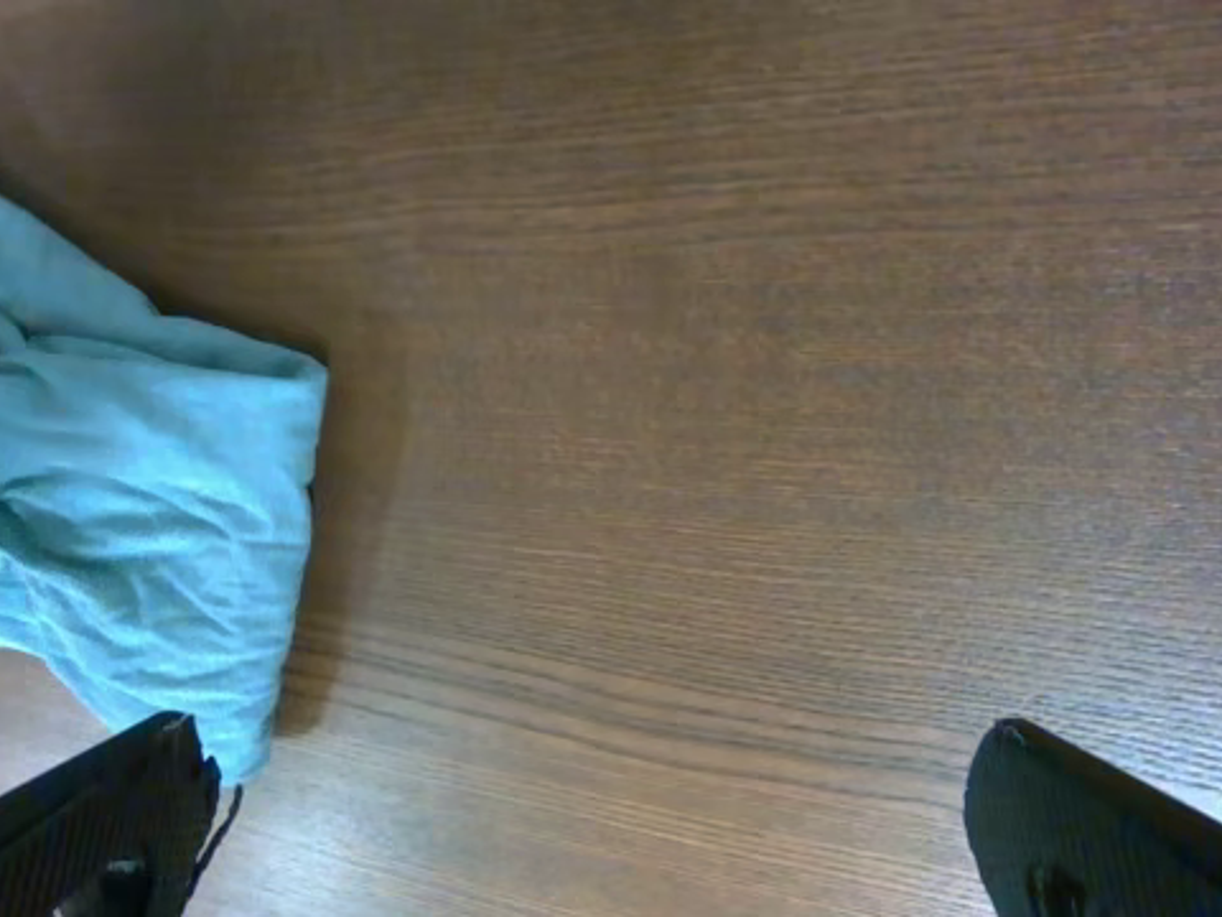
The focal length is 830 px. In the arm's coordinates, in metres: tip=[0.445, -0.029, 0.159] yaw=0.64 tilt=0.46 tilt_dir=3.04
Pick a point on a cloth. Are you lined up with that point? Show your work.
Cloth: pixel (133, 419)
Spot straight below the gripper: (780, 507)
Gap right in the image ≈ -0.218 m
Gap up in the image ≈ 0.022 m
Image right, in the arm's axes = (cos(yaw), sin(yaw)) = (cos(0.64), sin(0.64)) = (0.802, 0.597)
Image up, in the arm's axes = (-sin(yaw), cos(yaw)) = (-0.597, 0.802)
Move = gap right × image right + gap up × image up = -0.218 × (0.802, 0.597) + 0.022 × (-0.597, 0.802) = (-0.188, -0.113) m
New position = tip + move = (0.445, -0.029) + (-0.188, -0.113) = (0.257, -0.142) m
Length of the move = √((-0.188)² + (-0.113)²) = 0.219 m
Lined up (within 0.02 m)? 0.219 ≥ 0.02, so no
